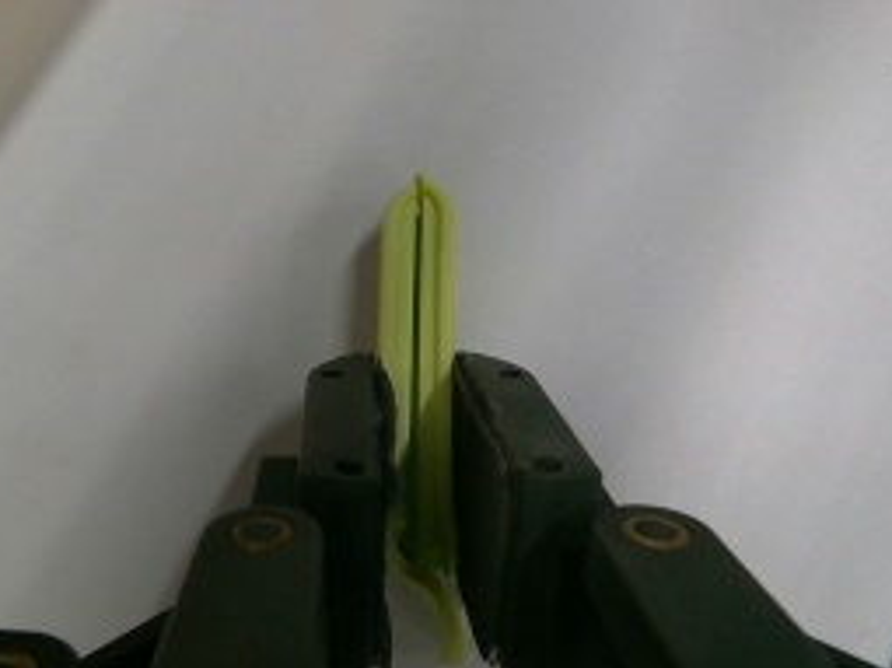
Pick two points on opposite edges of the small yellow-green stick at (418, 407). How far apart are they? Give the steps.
Real size ≈ 5.2 cm
Opposite edges: (413, 183), (423, 589)
Apparent size = √((423 - 413)² + (589 - 183)²) = 406 px
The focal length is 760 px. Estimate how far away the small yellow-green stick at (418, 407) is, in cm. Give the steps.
Distance = focal length · real size / apparent size = 760 · 5.2 / 406 = 9.7 cm
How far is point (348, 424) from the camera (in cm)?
8.5
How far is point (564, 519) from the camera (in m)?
0.075
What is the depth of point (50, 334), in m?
0.122
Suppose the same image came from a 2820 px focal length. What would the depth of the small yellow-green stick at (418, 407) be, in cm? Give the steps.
Distance = focal length · real size / apparent size = 2820 · 5.2 / 406 = 36.1 cm
